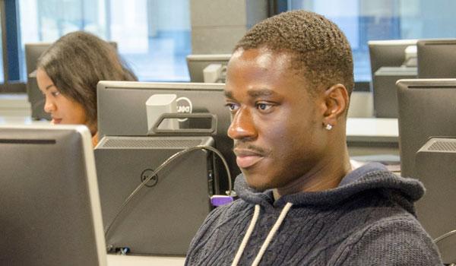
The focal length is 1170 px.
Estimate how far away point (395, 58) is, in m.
5.04
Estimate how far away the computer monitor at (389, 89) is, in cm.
506.1
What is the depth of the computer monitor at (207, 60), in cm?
508.3
